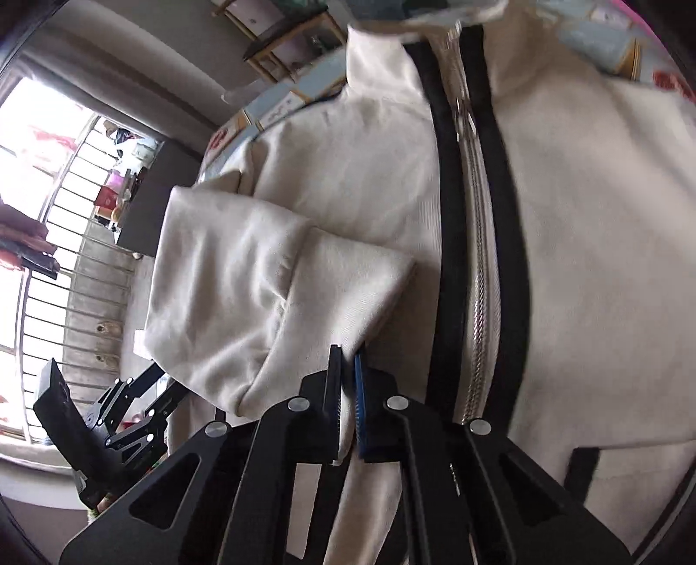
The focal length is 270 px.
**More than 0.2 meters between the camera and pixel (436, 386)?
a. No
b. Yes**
a

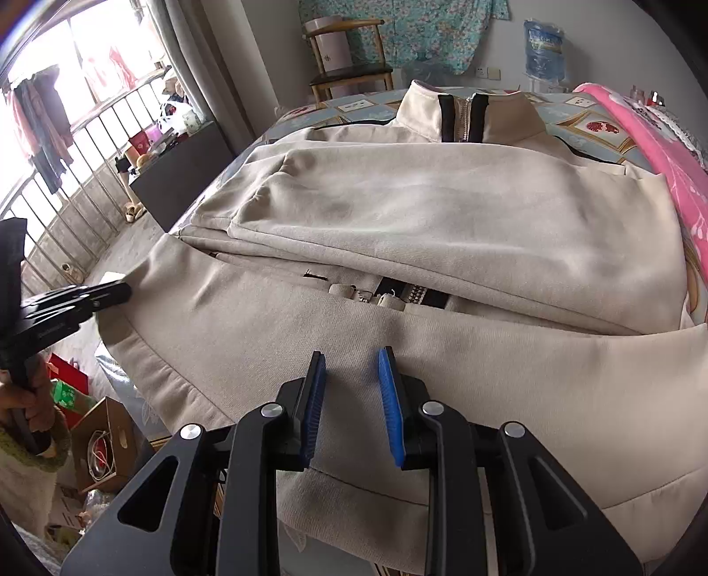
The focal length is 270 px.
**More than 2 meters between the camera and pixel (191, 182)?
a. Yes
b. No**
b

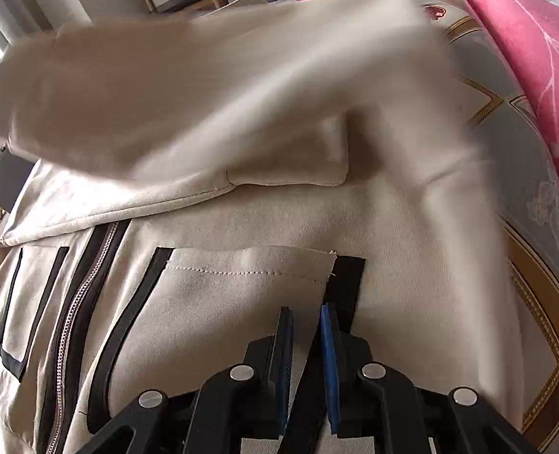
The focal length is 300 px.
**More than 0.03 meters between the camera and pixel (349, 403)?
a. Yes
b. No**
a

